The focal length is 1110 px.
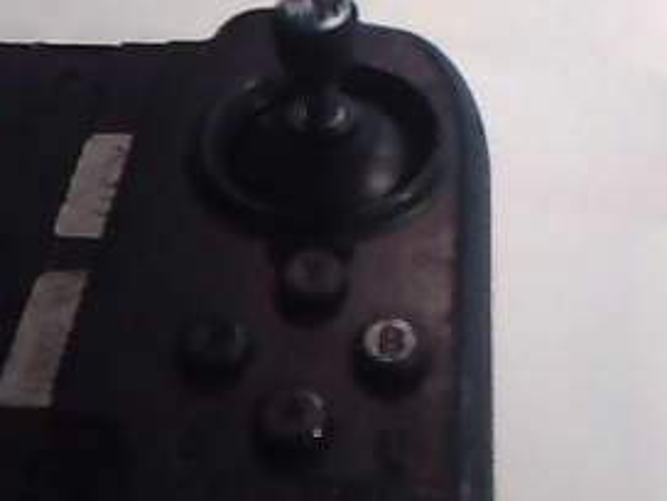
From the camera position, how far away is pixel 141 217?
12.6 cm

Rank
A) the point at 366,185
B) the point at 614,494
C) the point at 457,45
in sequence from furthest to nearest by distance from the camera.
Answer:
the point at 457,45 → the point at 614,494 → the point at 366,185

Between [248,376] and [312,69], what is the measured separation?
3.4cm

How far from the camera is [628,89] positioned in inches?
7.46

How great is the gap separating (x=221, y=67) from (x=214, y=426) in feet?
0.177

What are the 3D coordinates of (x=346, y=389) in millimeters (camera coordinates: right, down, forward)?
(1, 13, 107)

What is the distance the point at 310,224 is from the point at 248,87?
0.077 feet

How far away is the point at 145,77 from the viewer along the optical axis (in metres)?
0.159

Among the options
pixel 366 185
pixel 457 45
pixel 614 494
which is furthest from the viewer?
pixel 457 45

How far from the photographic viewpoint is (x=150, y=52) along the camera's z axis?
0.162m

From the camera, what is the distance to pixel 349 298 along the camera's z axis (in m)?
0.114

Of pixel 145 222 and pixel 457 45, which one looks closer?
pixel 145 222

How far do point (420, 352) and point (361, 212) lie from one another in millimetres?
20

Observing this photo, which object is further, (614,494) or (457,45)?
(457,45)

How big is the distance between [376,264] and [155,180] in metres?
0.029

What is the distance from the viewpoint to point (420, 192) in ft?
0.402

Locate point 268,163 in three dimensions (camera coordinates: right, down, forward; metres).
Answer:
(-0.007, -0.010, 0.125)

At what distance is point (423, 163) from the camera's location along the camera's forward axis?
12.6 centimetres

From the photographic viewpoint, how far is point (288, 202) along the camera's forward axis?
0.398 feet

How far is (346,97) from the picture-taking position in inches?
5.03

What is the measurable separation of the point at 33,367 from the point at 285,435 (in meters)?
0.037

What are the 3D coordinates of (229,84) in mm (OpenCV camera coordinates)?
(-13, -21, 138)

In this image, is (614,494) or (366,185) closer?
(366,185)
